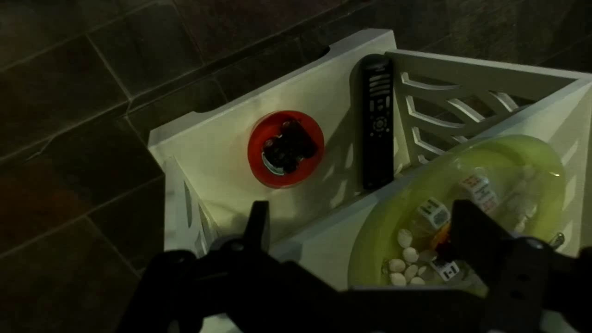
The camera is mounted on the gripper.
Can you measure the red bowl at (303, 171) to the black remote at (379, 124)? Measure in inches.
Around 5.8 inches
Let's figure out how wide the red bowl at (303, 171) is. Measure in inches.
Around 4.6 inches
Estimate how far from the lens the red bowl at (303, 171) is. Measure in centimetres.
Around 51.9 centimetres
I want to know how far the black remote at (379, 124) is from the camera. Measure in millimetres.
Around 551 millimetres
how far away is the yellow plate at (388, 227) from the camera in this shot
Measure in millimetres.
Around 250 millimetres
